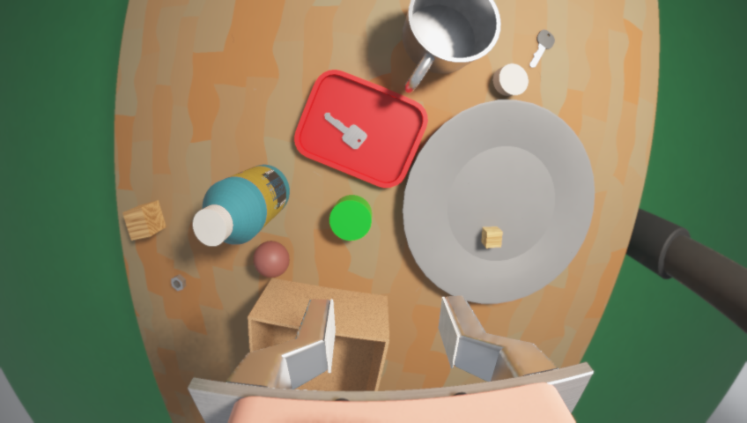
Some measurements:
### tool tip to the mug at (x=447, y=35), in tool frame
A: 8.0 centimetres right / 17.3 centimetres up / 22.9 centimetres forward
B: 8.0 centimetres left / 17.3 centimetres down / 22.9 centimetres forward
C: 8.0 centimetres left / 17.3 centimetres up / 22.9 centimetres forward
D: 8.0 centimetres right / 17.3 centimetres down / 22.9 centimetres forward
A

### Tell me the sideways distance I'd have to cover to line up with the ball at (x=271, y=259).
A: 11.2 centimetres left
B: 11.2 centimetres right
A

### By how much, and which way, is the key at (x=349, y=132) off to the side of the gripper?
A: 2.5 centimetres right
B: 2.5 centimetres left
B

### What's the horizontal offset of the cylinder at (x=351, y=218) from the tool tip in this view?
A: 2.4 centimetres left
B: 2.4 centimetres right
A

